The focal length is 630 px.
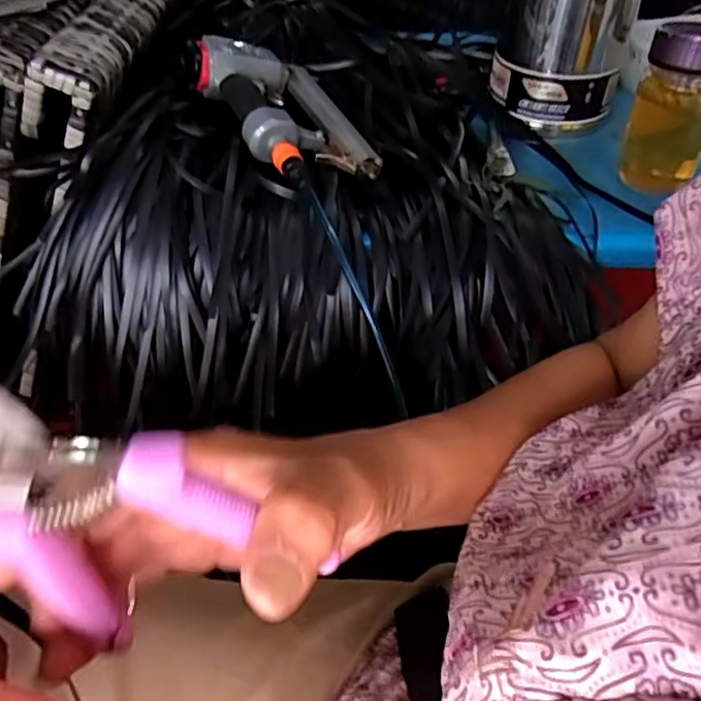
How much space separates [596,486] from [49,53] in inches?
23.41

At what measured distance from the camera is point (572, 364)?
380 millimetres

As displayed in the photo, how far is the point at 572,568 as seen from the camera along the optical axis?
0.21 meters

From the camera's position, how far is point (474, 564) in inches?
9.77

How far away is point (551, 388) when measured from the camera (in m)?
0.36

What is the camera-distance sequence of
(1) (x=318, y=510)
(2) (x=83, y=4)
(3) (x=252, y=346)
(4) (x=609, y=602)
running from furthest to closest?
1. (2) (x=83, y=4)
2. (3) (x=252, y=346)
3. (1) (x=318, y=510)
4. (4) (x=609, y=602)

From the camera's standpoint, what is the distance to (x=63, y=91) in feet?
1.84

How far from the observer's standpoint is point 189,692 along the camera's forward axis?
0.36 m

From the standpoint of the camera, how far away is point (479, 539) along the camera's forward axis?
274 mm

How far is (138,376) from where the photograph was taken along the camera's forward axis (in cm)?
60.5

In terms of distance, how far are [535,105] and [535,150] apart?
0.06 meters

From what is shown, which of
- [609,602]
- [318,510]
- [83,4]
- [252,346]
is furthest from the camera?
[83,4]

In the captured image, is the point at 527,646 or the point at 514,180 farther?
the point at 514,180

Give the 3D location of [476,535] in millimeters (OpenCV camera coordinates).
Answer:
(51, 75, 277)

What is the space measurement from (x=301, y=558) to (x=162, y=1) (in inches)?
30.28

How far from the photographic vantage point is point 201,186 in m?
0.58

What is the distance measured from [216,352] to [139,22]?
40.5cm

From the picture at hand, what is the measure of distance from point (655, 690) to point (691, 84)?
597mm

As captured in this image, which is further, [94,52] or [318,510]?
[94,52]

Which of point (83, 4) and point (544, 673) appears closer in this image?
point (544, 673)

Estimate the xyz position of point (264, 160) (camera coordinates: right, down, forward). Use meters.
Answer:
(-0.090, -0.199, 0.631)

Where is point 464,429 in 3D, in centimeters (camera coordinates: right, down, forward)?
(5.3, 3.5, 30.8)

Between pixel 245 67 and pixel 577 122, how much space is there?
1.340 ft
